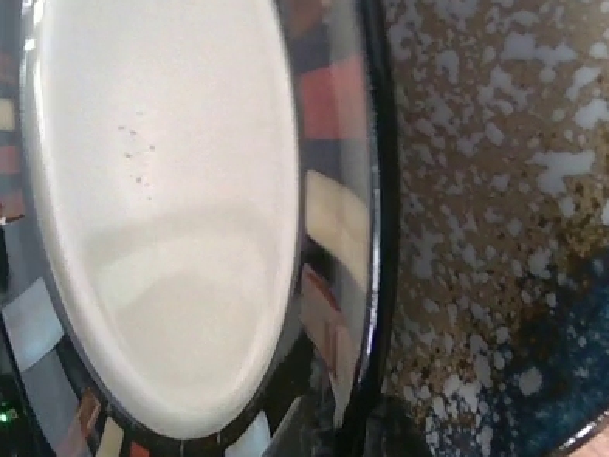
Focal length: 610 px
[request] Is the point at x=14, y=443 at a shallower depth than the point at x=496, y=103?
[reply] no
[request] How far is the point at x=254, y=82 from me, looking through this camera, in mm?
[reply] roughly 133 millimetres
[request] Estimate the distance from the camera to the speckled plate near x=574, y=121. I need it in mm.
[reply] roughly 91 millimetres
[request] Of the point at x=169, y=346 and the point at x=217, y=48, which lies nearer to the camera?
[reply] the point at x=217, y=48
[request] What's the z-distance of the point at x=414, y=158 from the camera, in mm?
[reply] roughly 116 millimetres
[request] Quick sanity check: the point at x=103, y=37 more than 110 millimetres out from the camera?
[reply] yes
[request] what's the real distance the point at x=217, y=48 to the speckled plate near x=574, y=121
I need it in mm.
[reply] roughly 84 millimetres
[request] Please give distance of the point at x=254, y=82 from the point at x=103, y=37. I need it in mm.
[reply] roughly 69 millimetres
